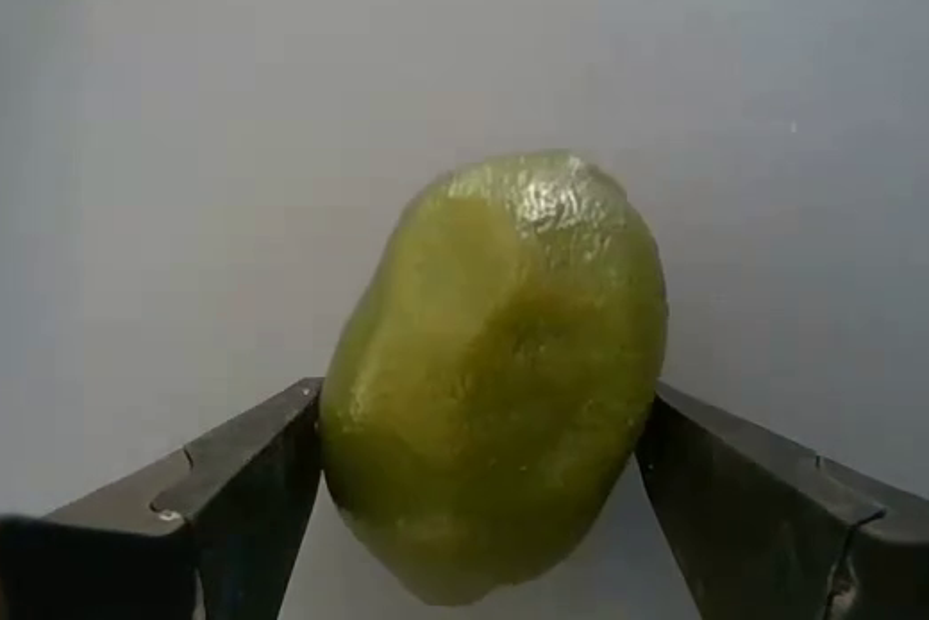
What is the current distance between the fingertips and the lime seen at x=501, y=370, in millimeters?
roughly 33mm
